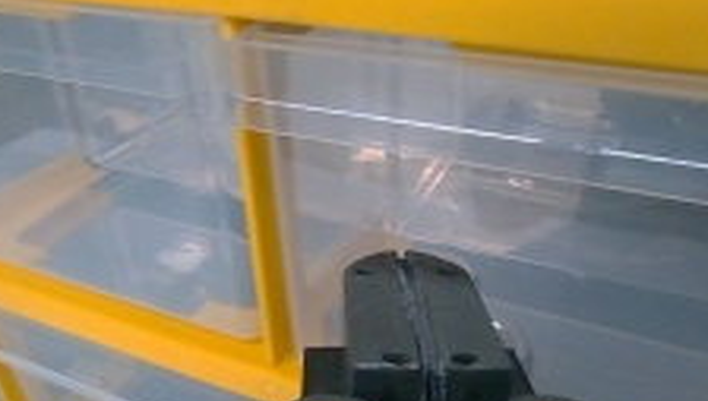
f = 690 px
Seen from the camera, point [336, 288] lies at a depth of 14.8 centimetres.
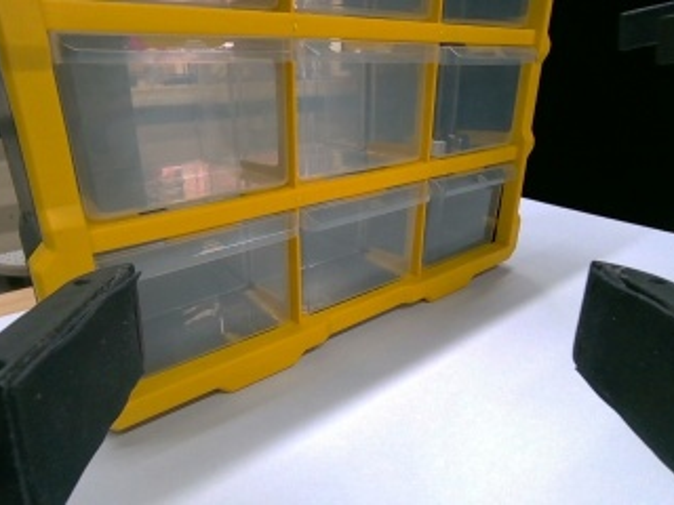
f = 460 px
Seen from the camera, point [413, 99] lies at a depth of 32.6 centimetres.
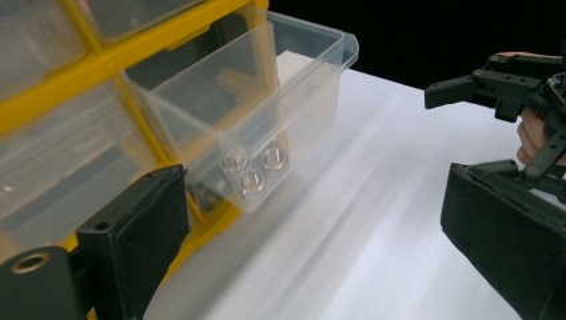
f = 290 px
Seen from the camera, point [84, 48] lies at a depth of 15.9 centimetres.
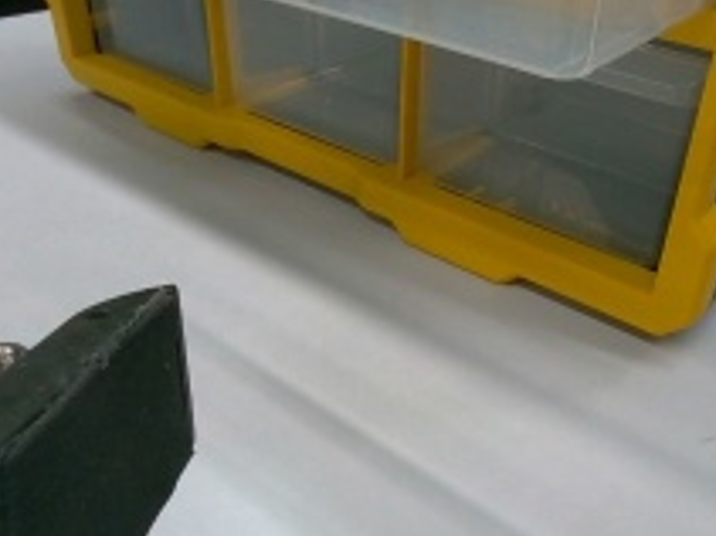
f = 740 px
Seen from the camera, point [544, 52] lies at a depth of 15.6 centimetres.
